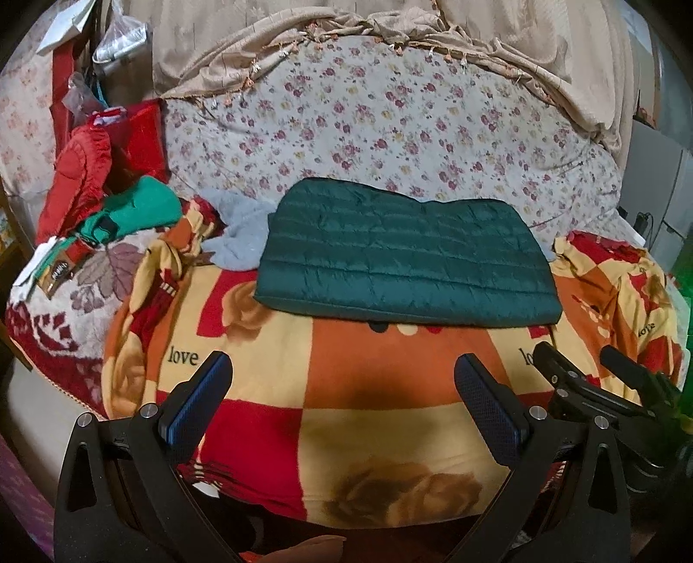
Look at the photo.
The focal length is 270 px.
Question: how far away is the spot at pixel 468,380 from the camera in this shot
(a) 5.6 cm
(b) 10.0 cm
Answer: b

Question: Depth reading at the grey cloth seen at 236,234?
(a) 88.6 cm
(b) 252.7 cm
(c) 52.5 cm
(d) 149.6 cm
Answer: c

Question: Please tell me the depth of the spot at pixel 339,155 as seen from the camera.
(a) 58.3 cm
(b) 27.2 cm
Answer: a

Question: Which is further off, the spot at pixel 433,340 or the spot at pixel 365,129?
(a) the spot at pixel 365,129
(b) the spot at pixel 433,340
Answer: a

